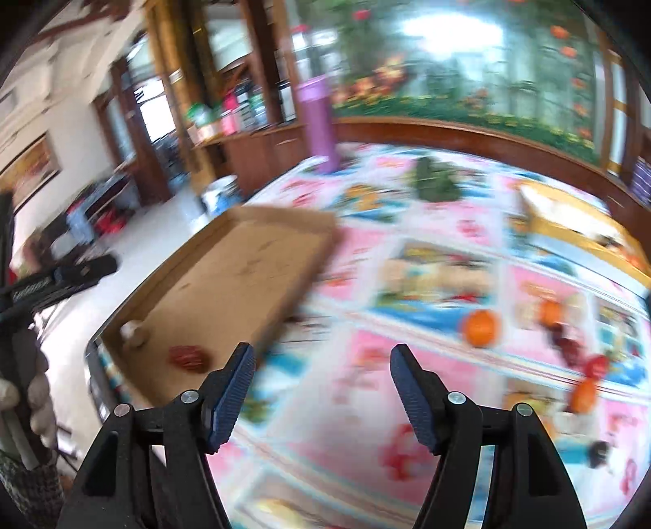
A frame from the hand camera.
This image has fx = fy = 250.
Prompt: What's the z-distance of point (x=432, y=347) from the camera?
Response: 7.8 inches

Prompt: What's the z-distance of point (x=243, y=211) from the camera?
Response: 15.8 inches

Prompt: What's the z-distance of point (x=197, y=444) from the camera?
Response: 1.9 inches

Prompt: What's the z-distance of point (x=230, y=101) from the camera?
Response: 61.7 inches

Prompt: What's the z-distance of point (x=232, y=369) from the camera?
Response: 3.4 inches

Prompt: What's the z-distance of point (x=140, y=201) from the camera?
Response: 121.7 inches

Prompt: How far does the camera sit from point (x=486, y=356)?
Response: 7.0 inches

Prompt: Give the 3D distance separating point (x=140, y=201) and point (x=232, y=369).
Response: 169.6 inches

